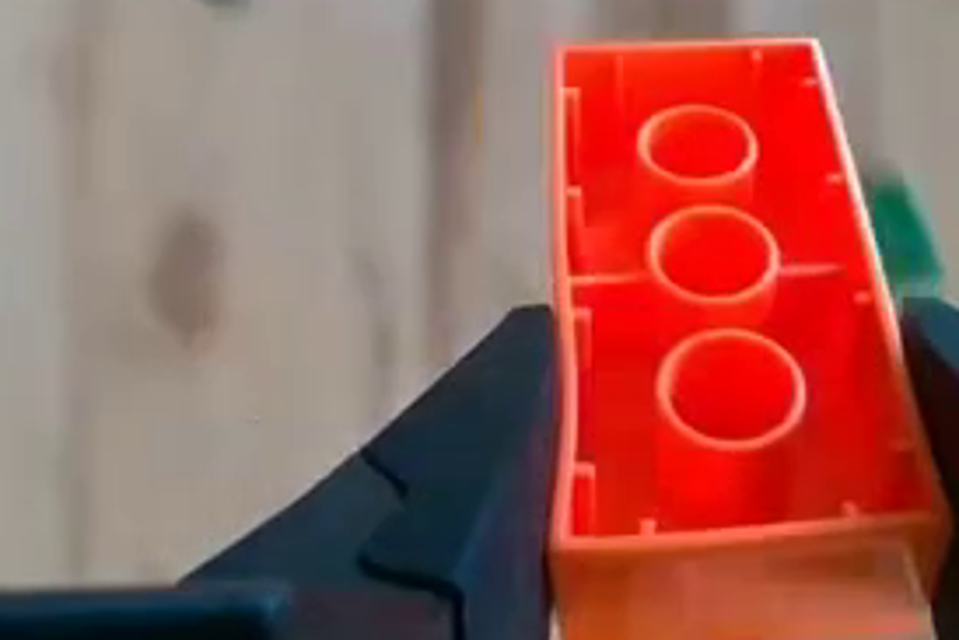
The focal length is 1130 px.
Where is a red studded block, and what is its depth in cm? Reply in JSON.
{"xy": [726, 333], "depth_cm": 9.7}
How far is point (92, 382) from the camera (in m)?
0.31
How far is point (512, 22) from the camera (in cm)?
32.0
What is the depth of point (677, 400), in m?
0.10
